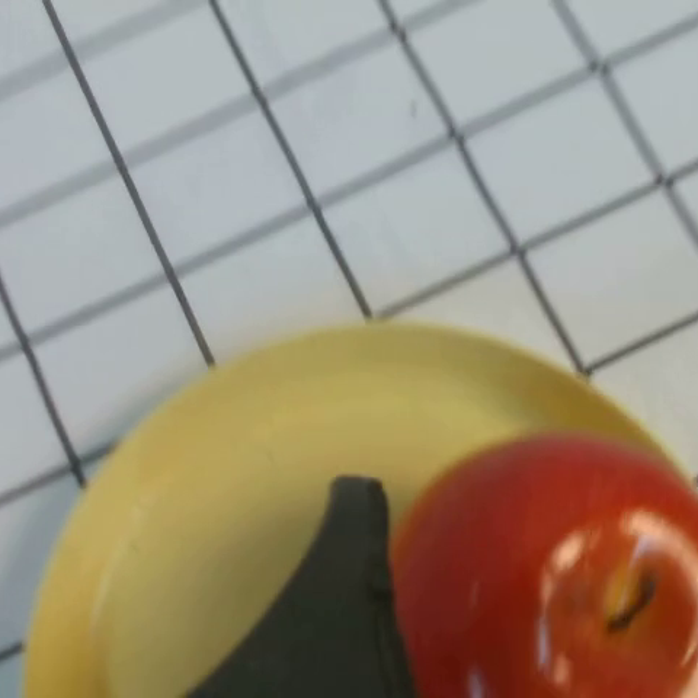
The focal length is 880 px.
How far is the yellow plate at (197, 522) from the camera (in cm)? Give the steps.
Physical size ≈ 15.0 cm
Edges: (35, 615), (537, 360)
Apparent size = √((537 - 35)² + (615 - 360)²) = 563 px
Distance = focal length × physical size / apparent size = 880 × 15.0 / 563 = 23.4 cm
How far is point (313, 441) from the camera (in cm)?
25.1
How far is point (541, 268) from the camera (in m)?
0.262
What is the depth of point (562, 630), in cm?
14.8
